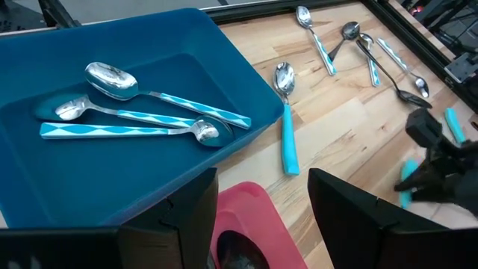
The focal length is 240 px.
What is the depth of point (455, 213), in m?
0.384
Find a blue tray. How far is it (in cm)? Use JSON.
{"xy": [77, 183], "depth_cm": 23.5}
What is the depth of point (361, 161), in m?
0.373
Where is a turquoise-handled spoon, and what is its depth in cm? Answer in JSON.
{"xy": [116, 83], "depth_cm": 27.1}
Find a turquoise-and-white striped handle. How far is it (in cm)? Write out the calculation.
Position in the image: (240, 120)
Edge pixels: (159, 97), (250, 124)
Size in the image = sqrt((250 - 159)**2 + (124 - 97)**2) = 95 px
Real size ~ 12.1 cm
Depth = focal length * real size / size in the image = 240 * 12.1 / 95 = 30.6 cm
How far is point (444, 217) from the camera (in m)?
0.371
